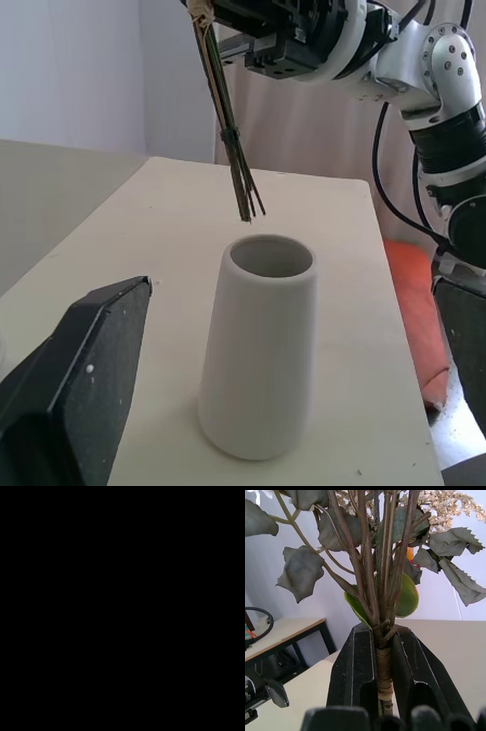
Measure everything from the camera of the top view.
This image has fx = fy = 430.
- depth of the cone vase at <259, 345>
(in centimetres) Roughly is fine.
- ~25 centimeters
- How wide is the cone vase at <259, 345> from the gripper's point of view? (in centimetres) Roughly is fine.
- ~7 centimeters
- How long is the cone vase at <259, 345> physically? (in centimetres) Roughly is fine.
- ~15 centimeters
